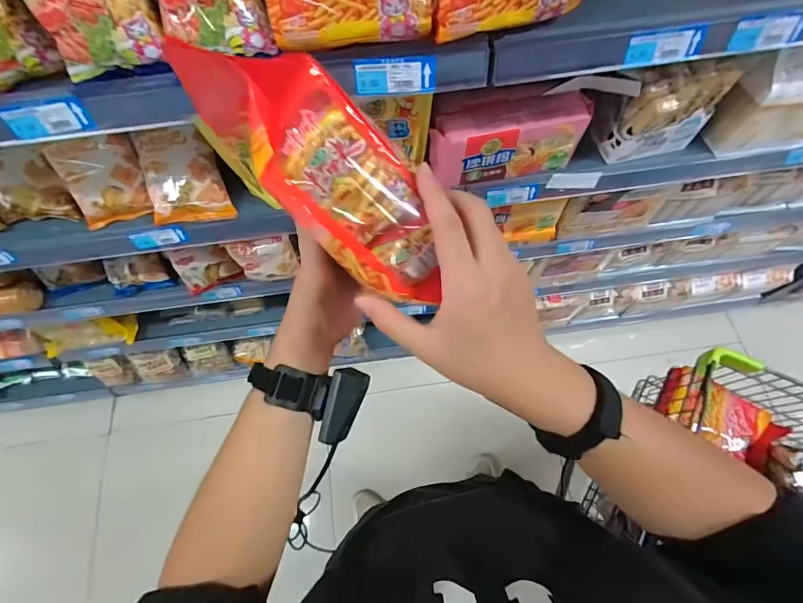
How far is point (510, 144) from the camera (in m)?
0.66
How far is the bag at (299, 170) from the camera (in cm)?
26.1
